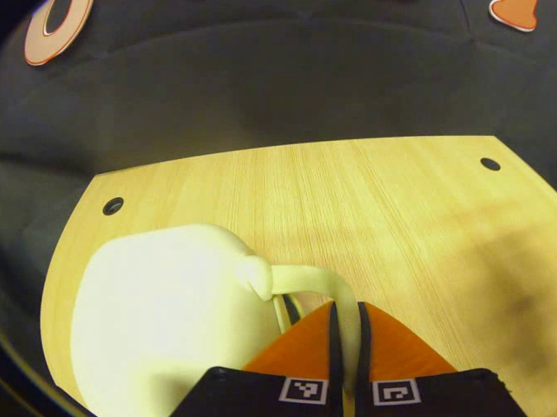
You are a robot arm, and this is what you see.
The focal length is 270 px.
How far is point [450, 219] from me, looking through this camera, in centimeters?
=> 29.7 centimeters
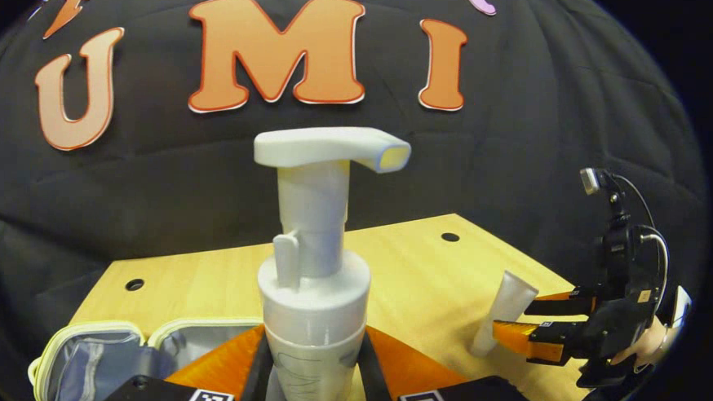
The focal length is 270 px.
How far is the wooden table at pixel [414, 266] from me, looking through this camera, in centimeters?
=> 57.2 centimeters
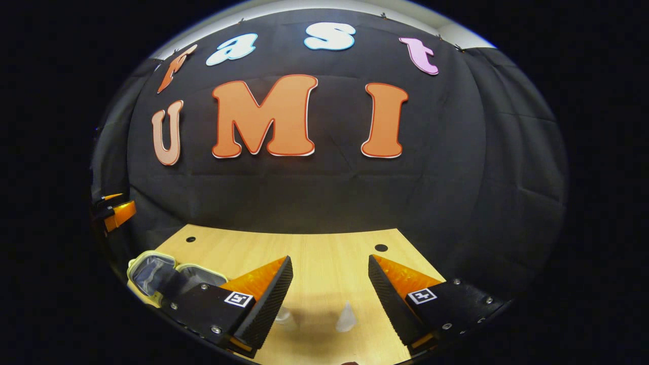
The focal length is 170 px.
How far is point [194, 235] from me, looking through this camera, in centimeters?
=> 54.6 centimeters
